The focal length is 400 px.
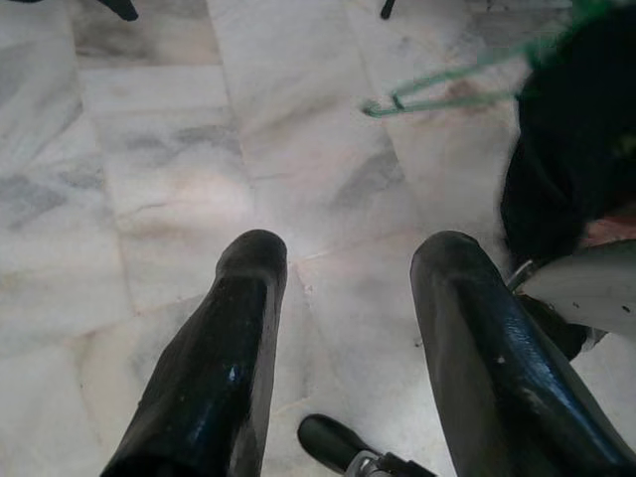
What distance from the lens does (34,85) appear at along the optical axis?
843 millimetres

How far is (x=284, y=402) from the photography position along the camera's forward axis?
68.3 centimetres

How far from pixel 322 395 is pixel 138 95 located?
0.720 m

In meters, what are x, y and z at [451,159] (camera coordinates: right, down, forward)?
(0.289, -0.183, 0.857)

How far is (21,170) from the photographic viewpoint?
2.551 ft

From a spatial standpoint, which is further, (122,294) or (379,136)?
(379,136)

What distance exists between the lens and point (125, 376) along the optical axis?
0.684m

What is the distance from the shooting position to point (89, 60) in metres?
0.867

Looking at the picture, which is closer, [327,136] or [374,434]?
[374,434]

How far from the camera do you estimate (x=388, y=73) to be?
90.1 cm

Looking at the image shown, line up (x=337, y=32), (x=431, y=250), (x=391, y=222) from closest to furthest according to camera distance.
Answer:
(x=431, y=250) < (x=391, y=222) < (x=337, y=32)

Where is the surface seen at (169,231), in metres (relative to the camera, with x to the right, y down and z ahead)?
(-0.287, -0.025, 0.762)

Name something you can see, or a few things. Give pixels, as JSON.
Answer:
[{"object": "green hanger", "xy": [447, 85]}]

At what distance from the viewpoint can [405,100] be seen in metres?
0.885

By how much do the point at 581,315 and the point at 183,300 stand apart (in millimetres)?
618

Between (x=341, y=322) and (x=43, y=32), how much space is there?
0.922m

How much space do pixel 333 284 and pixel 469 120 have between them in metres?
0.491

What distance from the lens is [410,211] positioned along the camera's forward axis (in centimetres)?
81.2
